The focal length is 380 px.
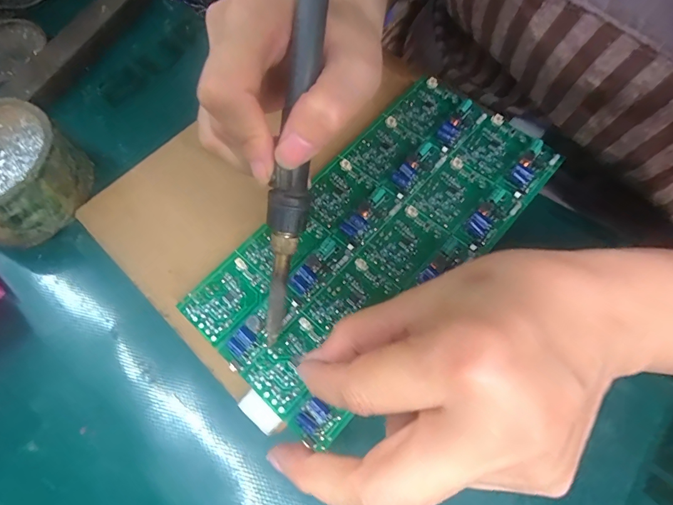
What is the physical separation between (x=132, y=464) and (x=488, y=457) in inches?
6.82

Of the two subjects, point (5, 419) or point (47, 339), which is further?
point (47, 339)

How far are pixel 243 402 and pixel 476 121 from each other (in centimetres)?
22.5

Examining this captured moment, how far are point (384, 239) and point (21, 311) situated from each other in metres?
0.226

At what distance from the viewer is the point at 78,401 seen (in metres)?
0.197

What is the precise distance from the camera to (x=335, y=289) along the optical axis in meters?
0.211

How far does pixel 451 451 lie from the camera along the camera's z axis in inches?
4.32

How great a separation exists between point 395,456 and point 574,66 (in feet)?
0.623

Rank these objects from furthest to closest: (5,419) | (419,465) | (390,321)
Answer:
(5,419) → (390,321) → (419,465)

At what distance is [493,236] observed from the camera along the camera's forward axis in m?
0.225

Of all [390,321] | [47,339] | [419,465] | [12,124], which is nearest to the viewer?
[419,465]

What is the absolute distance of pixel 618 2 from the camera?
0.547 feet

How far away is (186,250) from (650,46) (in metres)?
0.246

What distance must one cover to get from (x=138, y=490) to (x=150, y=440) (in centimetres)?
2.3

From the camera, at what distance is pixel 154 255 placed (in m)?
0.231

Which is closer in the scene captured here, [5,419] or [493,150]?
[5,419]

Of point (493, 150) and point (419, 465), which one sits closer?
point (419, 465)

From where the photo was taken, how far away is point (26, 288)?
0.729ft

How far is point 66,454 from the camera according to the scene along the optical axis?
0.185m

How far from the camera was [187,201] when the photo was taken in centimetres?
24.5

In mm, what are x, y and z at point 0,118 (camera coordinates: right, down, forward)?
(-223, -89, 232)

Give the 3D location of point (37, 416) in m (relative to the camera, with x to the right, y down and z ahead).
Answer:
(-0.162, 0.089, 0.191)

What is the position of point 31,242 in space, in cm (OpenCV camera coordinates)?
(-19.8, -0.7, 22.9)
